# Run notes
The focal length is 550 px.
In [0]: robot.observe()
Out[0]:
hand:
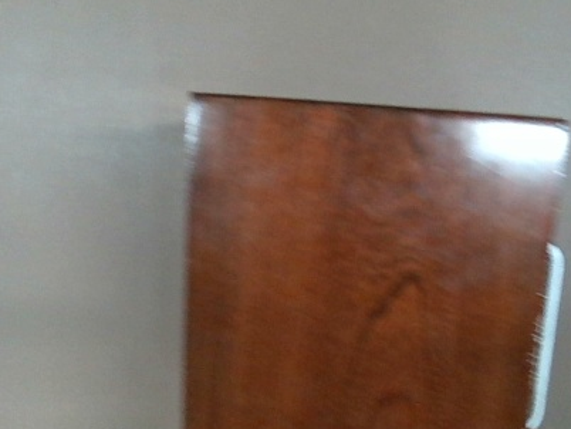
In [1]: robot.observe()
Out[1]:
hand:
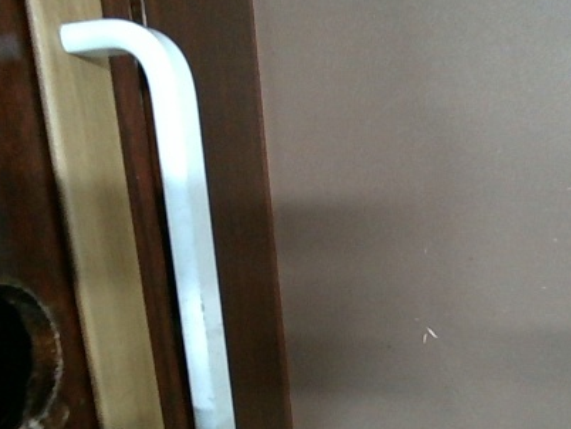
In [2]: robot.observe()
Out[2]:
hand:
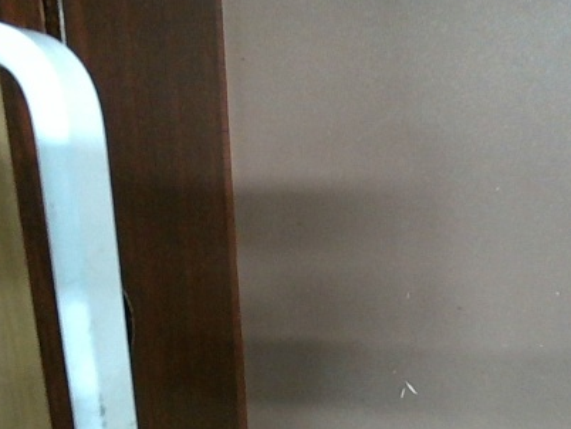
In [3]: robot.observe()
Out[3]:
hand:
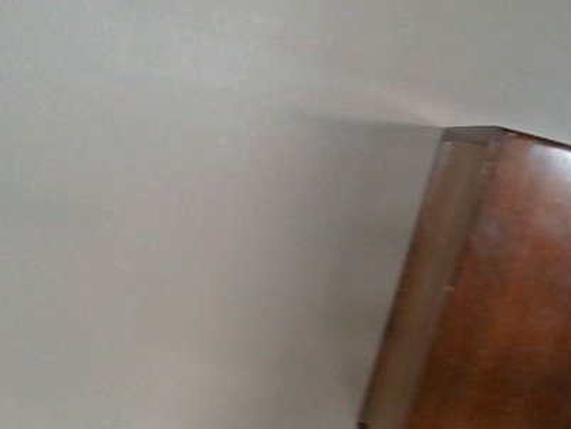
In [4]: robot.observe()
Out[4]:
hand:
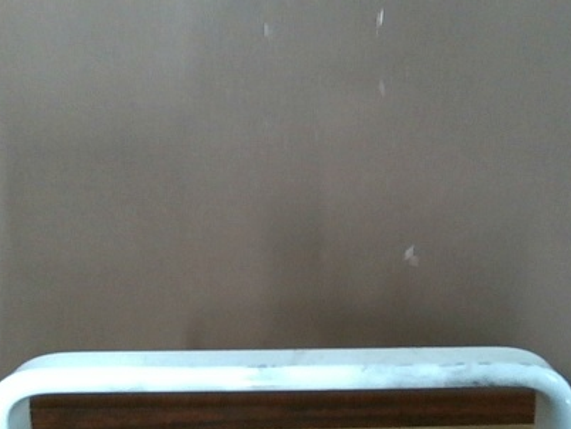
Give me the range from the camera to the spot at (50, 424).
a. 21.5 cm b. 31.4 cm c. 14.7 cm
a.
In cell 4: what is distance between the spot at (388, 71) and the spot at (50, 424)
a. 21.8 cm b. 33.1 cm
a.
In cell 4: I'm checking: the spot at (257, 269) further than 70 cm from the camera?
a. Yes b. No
b.
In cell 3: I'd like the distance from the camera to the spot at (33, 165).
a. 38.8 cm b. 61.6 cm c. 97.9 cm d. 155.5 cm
b.
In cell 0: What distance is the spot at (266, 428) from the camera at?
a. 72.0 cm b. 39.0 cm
b.
